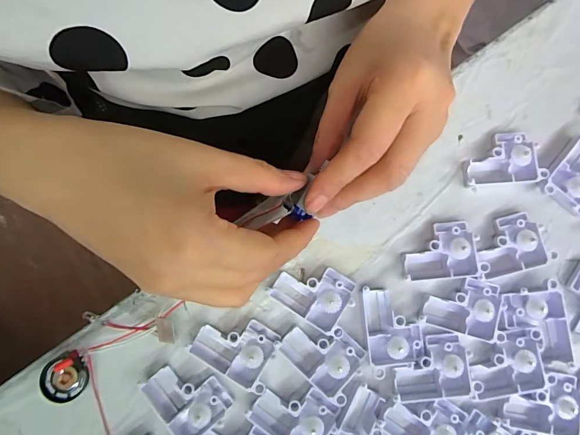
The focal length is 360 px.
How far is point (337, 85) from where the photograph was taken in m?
0.21

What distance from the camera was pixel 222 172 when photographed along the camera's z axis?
0.576 feet

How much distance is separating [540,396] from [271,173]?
0.692 ft

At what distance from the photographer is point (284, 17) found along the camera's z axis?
20.5cm

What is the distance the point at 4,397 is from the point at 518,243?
1.089 feet

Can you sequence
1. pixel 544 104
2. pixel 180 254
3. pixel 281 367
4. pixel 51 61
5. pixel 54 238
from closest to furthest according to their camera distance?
1. pixel 180 254
2. pixel 51 61
3. pixel 281 367
4. pixel 544 104
5. pixel 54 238

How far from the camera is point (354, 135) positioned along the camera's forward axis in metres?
0.18

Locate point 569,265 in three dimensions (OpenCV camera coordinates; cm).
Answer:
(18.6, 3.2, 23.7)

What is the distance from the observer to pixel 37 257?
0.98m

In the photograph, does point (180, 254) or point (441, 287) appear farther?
point (441, 287)

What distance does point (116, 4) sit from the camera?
168 millimetres

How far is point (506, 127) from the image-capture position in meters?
0.25

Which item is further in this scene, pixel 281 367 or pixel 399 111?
pixel 281 367

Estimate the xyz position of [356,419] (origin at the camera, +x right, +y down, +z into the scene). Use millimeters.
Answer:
(41, 125, 220)

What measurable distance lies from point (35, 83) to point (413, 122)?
31.8 cm

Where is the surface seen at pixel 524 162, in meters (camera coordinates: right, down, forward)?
(0.155, -0.037, 0.236)

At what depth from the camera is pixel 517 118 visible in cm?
25.1

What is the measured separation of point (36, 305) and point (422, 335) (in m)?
1.03

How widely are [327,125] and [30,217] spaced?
107.4 centimetres

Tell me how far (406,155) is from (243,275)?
100 millimetres

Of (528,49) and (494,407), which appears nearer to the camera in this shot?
(494,407)

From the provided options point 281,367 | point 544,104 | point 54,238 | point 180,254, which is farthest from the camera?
point 54,238

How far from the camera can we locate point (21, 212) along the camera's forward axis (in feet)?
3.23
